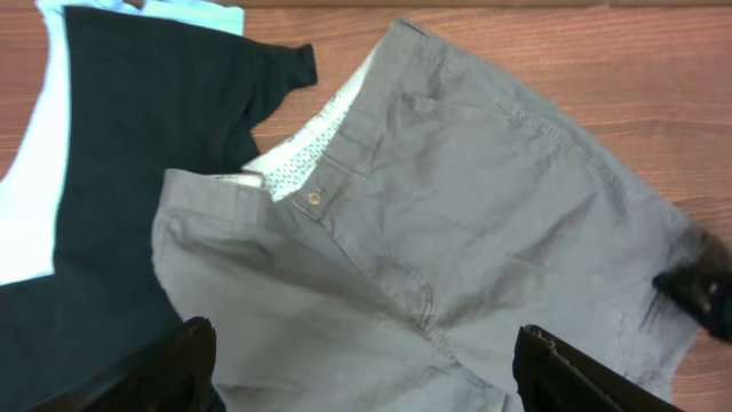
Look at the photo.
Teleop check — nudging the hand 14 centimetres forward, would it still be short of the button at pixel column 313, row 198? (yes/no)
Yes.
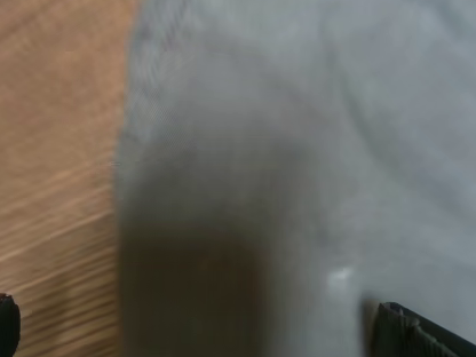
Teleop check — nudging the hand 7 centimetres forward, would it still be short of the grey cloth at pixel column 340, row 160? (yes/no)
No.
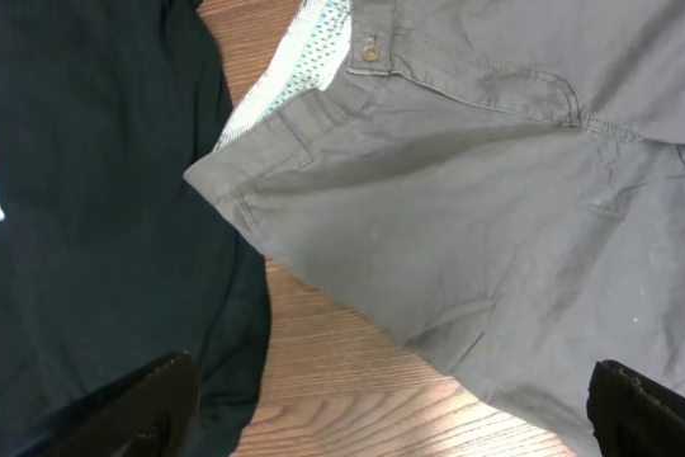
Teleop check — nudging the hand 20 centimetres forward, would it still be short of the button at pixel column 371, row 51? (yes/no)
Yes.
